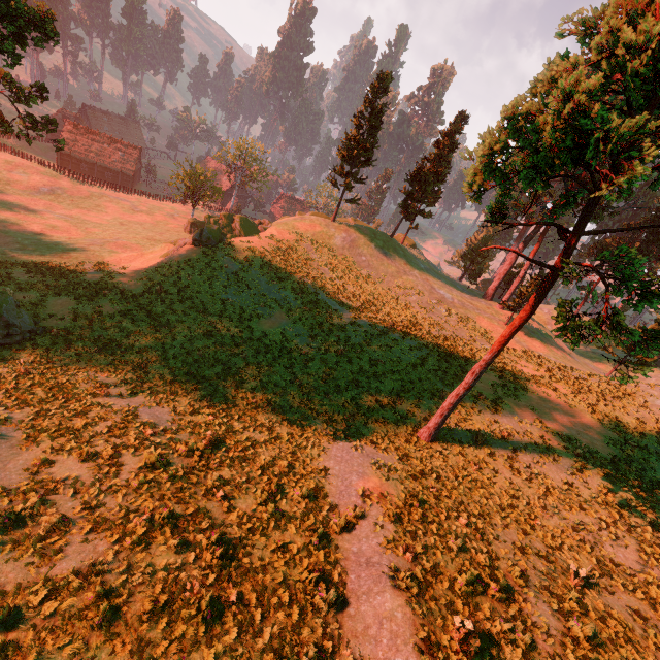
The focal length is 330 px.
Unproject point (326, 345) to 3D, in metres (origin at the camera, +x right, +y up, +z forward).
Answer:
(-0.26, -1.15, 23.77)

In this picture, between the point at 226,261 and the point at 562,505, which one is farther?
the point at 226,261

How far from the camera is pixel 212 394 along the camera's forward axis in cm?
1806

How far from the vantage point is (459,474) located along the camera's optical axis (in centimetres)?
1569

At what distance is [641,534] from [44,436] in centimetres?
2387

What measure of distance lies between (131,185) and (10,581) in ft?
251

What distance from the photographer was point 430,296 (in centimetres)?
3850

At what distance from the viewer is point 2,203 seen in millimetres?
40219

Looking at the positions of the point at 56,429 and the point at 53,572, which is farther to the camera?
the point at 56,429

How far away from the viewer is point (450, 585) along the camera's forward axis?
9367mm

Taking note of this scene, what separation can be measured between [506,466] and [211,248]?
28.6 meters

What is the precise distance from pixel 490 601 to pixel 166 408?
14.8 m

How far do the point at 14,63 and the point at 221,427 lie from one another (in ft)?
84.6

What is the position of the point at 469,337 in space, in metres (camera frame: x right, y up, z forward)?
(14.15, -0.78, 33.41)

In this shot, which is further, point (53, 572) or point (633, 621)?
point (633, 621)

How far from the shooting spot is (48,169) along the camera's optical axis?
51969mm

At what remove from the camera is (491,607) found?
29.7 feet

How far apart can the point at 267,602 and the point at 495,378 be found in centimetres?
2176

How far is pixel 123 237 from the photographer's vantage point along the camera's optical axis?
1618 inches

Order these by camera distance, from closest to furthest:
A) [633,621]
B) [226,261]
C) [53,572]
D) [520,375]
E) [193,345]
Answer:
[53,572], [633,621], [193,345], [520,375], [226,261]

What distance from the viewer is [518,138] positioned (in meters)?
10.6

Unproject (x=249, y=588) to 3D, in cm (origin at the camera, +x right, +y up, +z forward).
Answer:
(-204, -649, 830)

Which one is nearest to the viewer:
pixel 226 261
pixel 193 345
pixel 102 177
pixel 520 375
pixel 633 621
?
pixel 633 621
